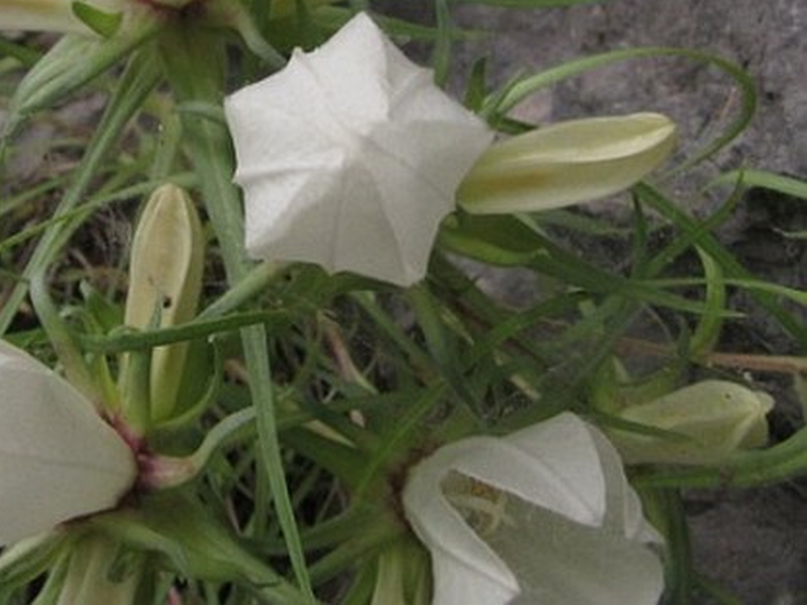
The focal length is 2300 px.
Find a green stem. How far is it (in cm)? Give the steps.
Location: (229, 231)
Endpoints: (183, 22), (307, 596)
Span in pixels = sqrt((307 - 183)^2 + (596 - 22)^2) = 587 px
Actual span: about 5.8 cm
Depth = focal length * actual span / span in pixels = 2300 * 5.8 / 587 = 22.7 cm
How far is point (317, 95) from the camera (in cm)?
20.3
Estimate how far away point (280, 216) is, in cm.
20.0
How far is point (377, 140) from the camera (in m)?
0.197
